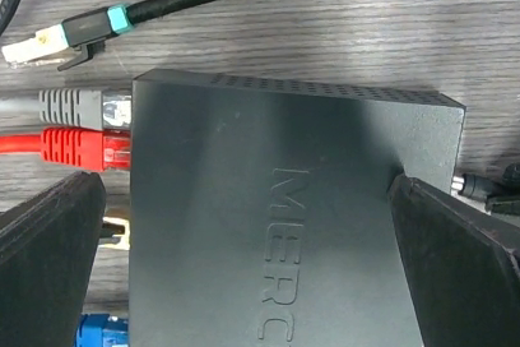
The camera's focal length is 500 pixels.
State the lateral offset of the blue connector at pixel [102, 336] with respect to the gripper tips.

Roughly 53 mm to the left for the blue connector at pixel [102, 336].

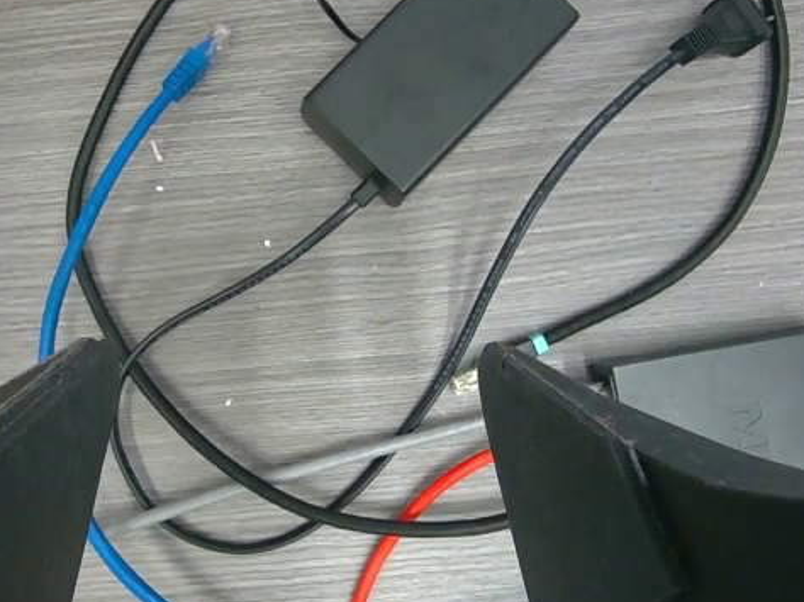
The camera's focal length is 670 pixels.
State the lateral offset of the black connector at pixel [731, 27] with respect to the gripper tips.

Roughly 184 mm to the right for the black connector at pixel [731, 27].

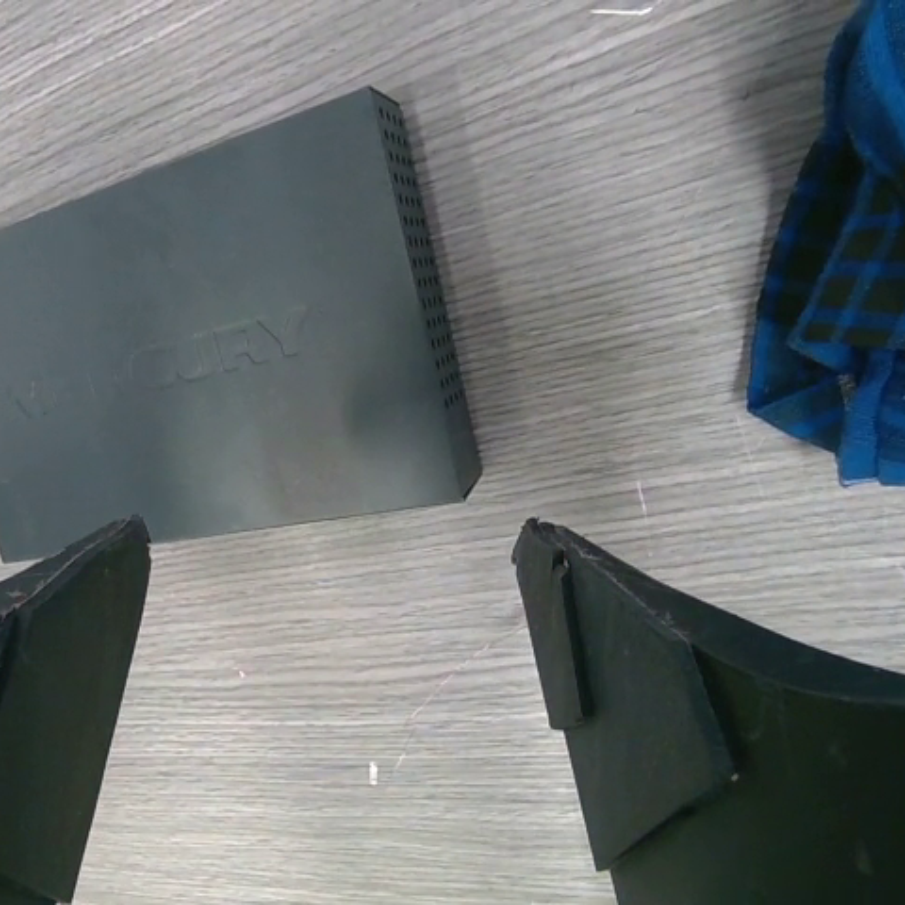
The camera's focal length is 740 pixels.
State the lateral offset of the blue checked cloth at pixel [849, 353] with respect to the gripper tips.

Roughly 99 mm to the right for the blue checked cloth at pixel [849, 353].

